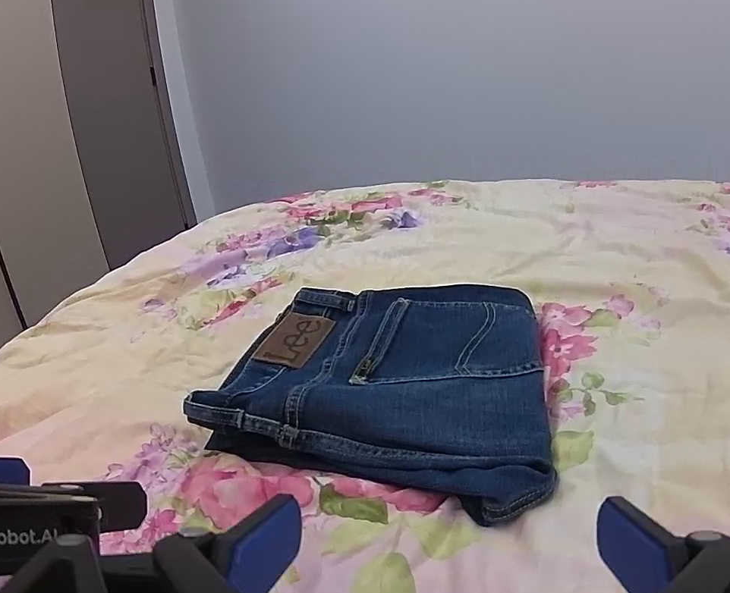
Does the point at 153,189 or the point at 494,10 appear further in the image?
the point at 153,189

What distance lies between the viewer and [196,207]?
3321 mm

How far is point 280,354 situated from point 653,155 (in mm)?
1859

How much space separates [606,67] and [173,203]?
2.40 meters

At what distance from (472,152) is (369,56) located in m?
0.65

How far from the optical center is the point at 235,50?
9.284 ft

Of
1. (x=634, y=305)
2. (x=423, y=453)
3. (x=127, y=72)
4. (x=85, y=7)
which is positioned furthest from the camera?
(x=127, y=72)

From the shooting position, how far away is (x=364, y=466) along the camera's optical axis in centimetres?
36.0

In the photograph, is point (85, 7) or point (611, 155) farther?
point (85, 7)

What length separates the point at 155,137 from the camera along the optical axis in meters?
3.00

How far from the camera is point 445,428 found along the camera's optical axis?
0.36m

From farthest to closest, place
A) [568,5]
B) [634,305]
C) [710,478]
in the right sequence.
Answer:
[568,5] > [634,305] > [710,478]

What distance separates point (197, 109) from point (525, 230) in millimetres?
2869

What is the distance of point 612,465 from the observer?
1.064ft

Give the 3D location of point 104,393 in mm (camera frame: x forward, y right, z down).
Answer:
(538, -272, 91)

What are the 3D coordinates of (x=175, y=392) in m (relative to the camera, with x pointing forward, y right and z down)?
(0.518, -0.183, 0.087)

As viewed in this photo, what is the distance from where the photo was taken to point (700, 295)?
496mm

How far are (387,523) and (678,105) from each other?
1.98 meters

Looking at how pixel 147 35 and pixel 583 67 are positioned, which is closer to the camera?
pixel 583 67

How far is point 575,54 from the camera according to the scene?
6.205 feet

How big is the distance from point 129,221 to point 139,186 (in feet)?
0.66

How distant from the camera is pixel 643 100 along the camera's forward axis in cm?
180.3

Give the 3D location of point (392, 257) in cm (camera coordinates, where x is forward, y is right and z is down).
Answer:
(74.6, 3.6, -5.1)
